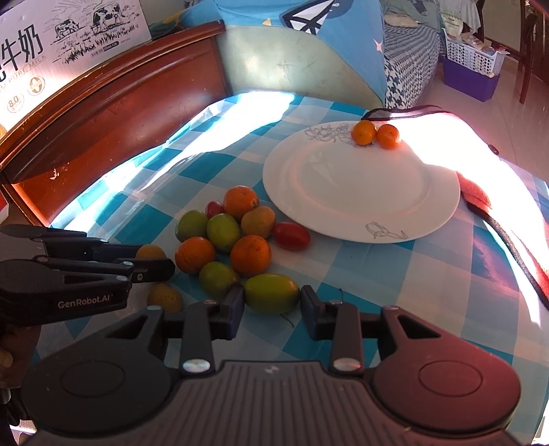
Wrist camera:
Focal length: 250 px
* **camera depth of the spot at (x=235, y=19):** 0.349 m
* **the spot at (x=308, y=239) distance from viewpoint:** 0.194 m
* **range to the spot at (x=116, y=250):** 0.187 m
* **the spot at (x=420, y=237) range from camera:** 0.188 m
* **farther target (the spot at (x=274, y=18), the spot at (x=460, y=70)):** the spot at (x=460, y=70)
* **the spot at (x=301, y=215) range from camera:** 0.206 m
